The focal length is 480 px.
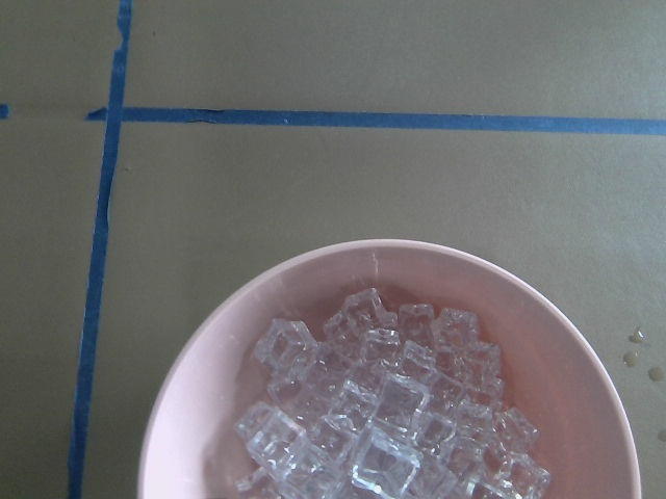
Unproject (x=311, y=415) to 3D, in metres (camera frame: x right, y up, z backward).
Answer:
(-0.012, -0.087, -0.250)

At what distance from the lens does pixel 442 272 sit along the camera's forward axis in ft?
0.730

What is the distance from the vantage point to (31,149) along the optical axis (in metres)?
0.318

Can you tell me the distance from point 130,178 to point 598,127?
0.308 meters

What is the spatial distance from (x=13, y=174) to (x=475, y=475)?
1.102ft

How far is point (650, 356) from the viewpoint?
0.296 metres

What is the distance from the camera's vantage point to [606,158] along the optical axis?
1.022 feet

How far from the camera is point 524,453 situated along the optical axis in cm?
25.0

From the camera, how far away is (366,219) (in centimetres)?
30.9

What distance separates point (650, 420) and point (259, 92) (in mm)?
321

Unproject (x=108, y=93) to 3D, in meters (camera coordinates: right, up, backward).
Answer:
(-0.151, 0.104, -0.322)

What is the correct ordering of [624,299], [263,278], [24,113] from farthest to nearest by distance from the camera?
[24,113], [624,299], [263,278]

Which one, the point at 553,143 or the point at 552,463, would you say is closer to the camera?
the point at 552,463

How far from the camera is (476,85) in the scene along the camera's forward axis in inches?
12.55

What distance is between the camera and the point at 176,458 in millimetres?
218

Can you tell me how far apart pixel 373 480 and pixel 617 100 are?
0.282 meters

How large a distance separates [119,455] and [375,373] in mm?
168

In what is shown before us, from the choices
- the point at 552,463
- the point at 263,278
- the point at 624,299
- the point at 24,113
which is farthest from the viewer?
the point at 24,113

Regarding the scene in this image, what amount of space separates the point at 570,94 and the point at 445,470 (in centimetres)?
24.8

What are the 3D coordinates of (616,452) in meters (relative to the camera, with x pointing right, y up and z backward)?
(0.117, -0.085, -0.198)

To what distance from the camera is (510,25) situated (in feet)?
1.062

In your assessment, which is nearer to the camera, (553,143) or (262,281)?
(262,281)

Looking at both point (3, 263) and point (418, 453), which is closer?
point (418, 453)
